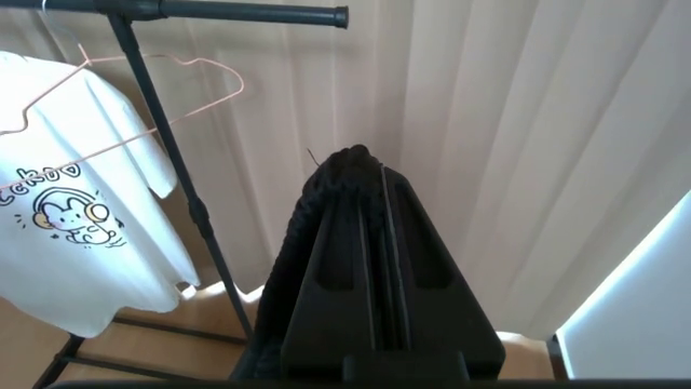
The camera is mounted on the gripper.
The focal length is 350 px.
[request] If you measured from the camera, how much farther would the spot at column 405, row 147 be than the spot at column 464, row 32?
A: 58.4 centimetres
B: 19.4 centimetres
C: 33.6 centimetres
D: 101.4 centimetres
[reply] B
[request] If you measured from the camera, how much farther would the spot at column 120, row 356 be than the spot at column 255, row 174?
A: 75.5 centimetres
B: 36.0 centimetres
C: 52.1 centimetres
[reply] B
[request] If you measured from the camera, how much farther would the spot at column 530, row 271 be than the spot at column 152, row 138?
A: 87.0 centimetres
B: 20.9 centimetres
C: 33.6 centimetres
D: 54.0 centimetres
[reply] B
